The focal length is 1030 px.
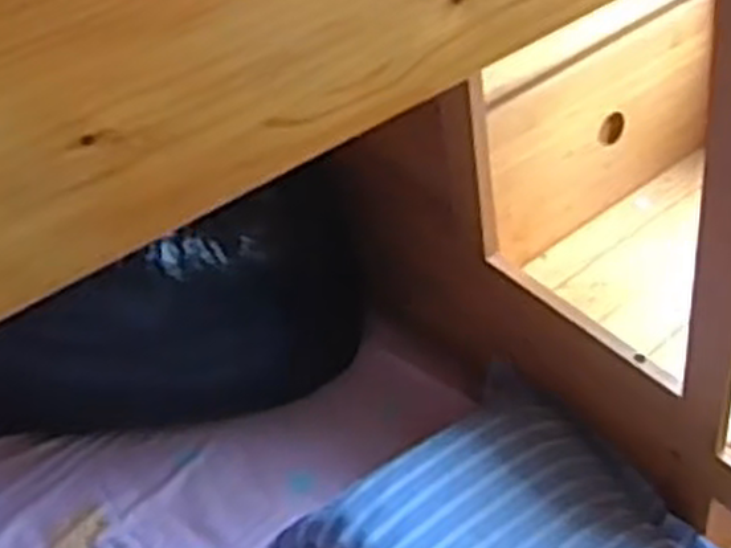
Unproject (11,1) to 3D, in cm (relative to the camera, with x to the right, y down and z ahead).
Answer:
(-8.5, -6.8, 29.1)

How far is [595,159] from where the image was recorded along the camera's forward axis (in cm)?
134.9

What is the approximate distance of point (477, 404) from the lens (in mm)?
1426

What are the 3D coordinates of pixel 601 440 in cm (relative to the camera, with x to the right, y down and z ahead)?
(29.1, 20.7, 125.0)

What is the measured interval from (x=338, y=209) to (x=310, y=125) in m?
1.114

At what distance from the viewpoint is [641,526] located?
1175 millimetres

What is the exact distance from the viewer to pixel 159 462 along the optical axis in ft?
4.854

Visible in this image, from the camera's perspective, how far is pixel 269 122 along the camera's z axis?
0.357m

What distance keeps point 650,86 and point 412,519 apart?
63.9 centimetres

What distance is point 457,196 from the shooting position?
122.1 centimetres

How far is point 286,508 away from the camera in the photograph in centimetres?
138.4

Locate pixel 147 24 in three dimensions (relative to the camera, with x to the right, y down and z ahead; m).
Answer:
(-0.058, -0.070, 0.315)

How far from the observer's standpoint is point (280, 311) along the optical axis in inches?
58.39

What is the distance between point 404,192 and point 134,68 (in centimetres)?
115.3

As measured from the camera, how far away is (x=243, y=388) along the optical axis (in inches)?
58.56

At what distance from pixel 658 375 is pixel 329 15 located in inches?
32.59

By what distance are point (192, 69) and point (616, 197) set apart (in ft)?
3.794

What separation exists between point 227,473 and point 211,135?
1141 mm
